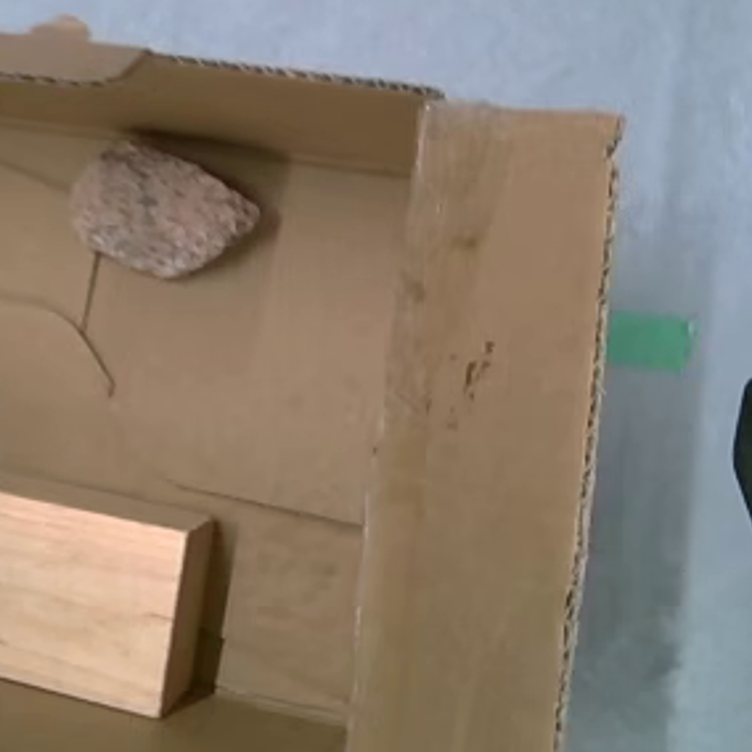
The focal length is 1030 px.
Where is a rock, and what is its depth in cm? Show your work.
Position in the image: (154, 213)
Edges: (81, 176), (225, 248)
Apparent size = sqrt((225 - 81)^2 + (248 - 176)^2) = 161 px
Actual size ≈ 6.1 cm
Distance = focal length * actual size / apparent size = 1030 * 6.1 / 161 = 39.0 cm
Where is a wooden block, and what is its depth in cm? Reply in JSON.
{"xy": [78, 602], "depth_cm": 33.6}
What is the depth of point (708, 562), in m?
0.340
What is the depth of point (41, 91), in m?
0.356
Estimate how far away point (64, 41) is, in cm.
29.9
